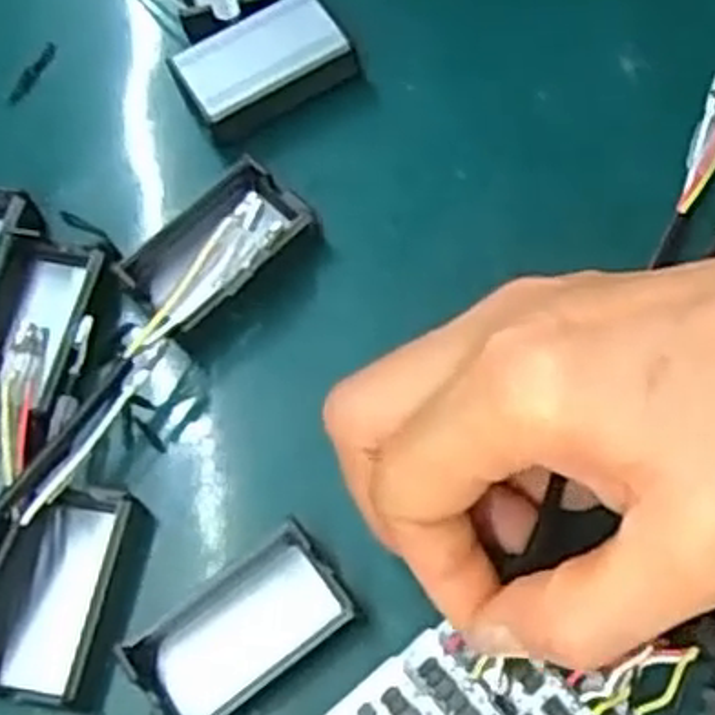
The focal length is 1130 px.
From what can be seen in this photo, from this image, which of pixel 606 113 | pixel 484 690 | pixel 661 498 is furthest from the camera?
pixel 606 113

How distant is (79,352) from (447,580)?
11.9 cm

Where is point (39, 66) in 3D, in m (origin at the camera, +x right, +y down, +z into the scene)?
(-0.102, -0.094, 0.367)

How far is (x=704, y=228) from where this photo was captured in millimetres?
309

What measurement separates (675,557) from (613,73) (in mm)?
175

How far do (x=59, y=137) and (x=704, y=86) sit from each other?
7.96 inches

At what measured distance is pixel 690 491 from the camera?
0.709 feet

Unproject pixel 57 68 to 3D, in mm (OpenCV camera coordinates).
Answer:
(-97, -94, 367)

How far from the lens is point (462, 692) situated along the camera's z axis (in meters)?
0.261

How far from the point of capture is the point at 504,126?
0.336 meters

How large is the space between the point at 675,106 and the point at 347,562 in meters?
0.165

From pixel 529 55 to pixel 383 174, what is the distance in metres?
0.062

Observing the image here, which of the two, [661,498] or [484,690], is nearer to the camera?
[661,498]

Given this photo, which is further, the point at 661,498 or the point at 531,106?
the point at 531,106

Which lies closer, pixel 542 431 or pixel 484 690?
pixel 542 431

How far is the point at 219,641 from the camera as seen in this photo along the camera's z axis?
0.307m

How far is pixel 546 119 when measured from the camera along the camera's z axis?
1.099 ft

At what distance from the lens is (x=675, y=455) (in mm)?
215

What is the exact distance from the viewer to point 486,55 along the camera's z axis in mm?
350

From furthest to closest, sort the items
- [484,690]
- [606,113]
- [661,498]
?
1. [606,113]
2. [484,690]
3. [661,498]

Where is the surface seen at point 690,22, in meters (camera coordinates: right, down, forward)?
(0.107, -0.107, 0.347)

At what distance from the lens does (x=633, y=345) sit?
0.217 meters

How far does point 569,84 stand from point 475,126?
0.032m
